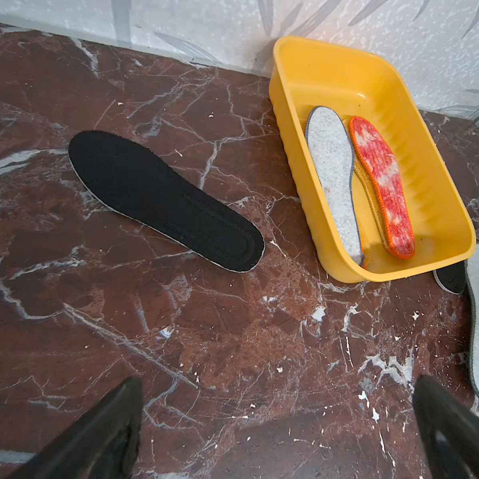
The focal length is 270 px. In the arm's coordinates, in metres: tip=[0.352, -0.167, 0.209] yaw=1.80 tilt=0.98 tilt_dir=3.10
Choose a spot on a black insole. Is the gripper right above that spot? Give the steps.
Black insole: at (123, 173)
Where the gripper would land: (205, 384)
Error right in the picture ≈ -0.113 m
Error up in the picture ≈ 0.195 m
Picture right, in the arm's axes = (cos(yaw), sin(yaw)) = (cos(1.80), sin(1.80)) = (-0.227, 0.974)
Picture up, in the arm's axes = (-sin(yaw), cos(yaw)) = (-0.974, -0.227)
Move = error right × picture right + error up × picture up = -0.113 × (-0.227, 0.974) + 0.195 × (-0.974, -0.227) = (-0.164, -0.154) m
Target = tip + move = (0.352, -0.167) + (-0.164, -0.154) = (0.188, -0.321) m
Distance to move = √((-0.164)² + (-0.154)²) = 0.225 m
Lined up (within 0.02 m)? 0.225 ≥ 0.02, so no
